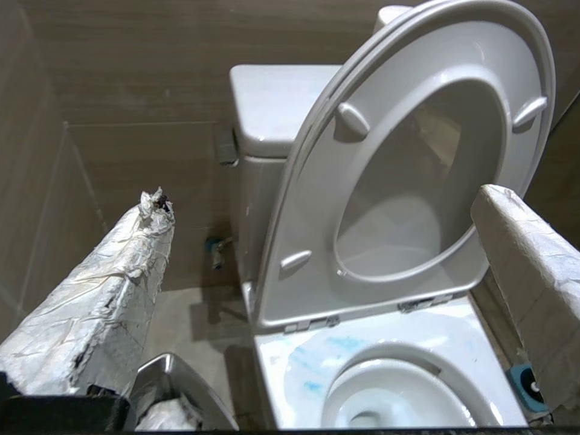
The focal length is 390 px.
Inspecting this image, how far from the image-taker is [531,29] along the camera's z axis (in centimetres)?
39.2

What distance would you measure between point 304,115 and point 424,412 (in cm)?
57.7

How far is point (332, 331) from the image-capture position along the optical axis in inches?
25.45

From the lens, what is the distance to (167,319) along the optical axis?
1112mm

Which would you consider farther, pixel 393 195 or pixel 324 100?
pixel 393 195

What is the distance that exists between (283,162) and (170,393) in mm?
587

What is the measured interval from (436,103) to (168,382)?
68.8 centimetres

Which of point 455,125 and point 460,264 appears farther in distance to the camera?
point 460,264

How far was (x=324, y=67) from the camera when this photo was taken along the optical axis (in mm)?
582

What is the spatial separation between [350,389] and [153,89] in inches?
24.64

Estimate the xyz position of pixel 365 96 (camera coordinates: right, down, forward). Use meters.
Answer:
(0.074, -0.120, 0.389)

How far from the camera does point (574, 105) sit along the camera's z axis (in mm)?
800

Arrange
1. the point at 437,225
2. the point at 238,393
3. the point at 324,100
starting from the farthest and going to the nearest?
the point at 238,393
the point at 437,225
the point at 324,100

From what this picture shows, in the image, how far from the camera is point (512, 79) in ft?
1.375

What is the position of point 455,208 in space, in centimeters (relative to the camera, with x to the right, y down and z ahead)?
(23.9, -1.3, 56.3)

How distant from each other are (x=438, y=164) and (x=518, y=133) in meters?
0.095

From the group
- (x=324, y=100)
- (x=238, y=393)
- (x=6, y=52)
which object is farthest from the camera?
(x=238, y=393)

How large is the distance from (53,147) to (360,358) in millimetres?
607

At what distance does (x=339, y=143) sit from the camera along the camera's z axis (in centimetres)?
41.7

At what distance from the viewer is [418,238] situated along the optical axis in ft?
1.963

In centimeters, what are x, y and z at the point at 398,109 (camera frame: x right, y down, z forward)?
(11.0, -10.9, 39.9)

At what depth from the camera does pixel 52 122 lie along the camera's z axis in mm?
619

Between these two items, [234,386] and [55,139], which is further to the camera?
[234,386]
